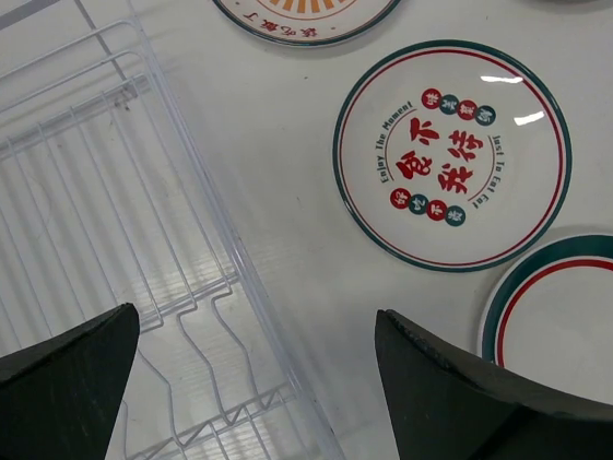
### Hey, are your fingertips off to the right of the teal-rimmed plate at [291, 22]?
No.

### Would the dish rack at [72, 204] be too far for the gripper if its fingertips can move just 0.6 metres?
No.

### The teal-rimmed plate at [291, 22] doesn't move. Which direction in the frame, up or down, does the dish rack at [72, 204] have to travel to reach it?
up

